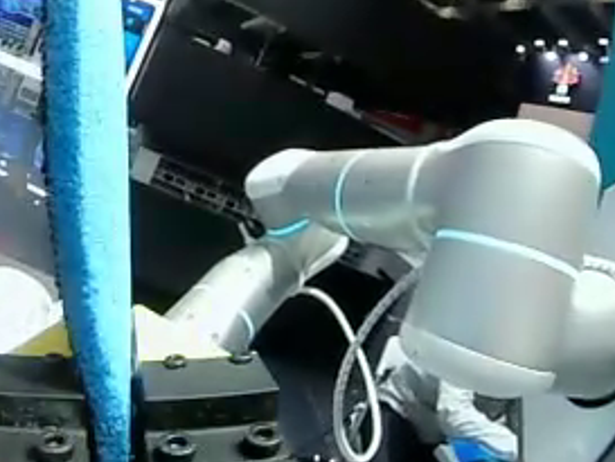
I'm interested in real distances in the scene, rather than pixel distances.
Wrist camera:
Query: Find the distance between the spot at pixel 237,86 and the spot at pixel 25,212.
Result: Roughly 1.9 m.
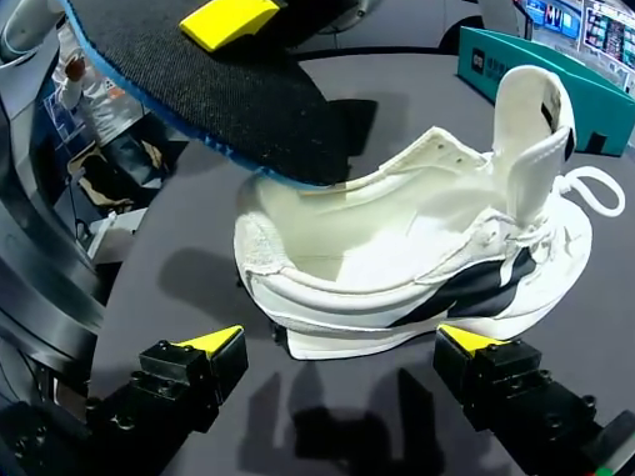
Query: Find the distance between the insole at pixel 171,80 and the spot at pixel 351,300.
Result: Roughly 0.1 m.
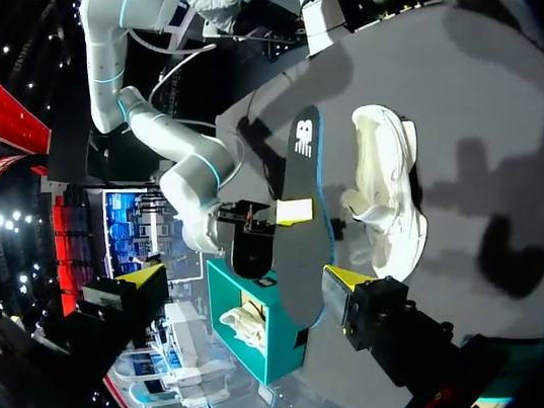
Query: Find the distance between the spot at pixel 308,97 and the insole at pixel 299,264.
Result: Roughly 0.4 m.
